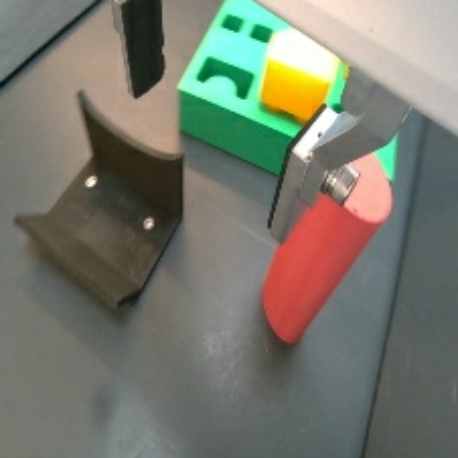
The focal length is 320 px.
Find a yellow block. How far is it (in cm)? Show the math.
Pixel: (298, 78)
Endpoints: (267, 61), (327, 91)
Size in the image = √((327 - 267)² + (91 - 61)²) = 67 px
Physical size ≈ 5.9 cm
Distance = focal length × physical size / size in the image = 320 × 5.9 / 67 = 28.2 cm
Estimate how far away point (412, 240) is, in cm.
31.8
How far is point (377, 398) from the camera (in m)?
0.254
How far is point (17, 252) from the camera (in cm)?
31.2
